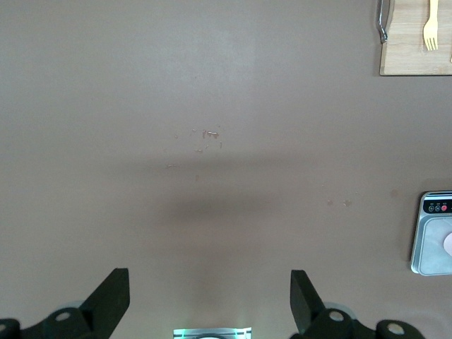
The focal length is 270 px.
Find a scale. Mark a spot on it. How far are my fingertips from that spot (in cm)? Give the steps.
Where the fingertips would meet: pixel (211, 276), depth ≈ 16.4 cm
Scale: pixel (432, 247), depth ≈ 60.9 cm
Forward = object depth - fingertip depth = 60.9 - 16.4 = 44.5 cm
Right of the fingertips ≈ 47.0 cm
Down from the fingertips ≈ 10.6 cm
Distance = √(forward² + right² + down²) = √(44.5² + 47.0² + 10.6²) = 65.6 cm
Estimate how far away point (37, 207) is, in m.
0.580
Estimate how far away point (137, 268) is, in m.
0.627
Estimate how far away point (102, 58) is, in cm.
51.2
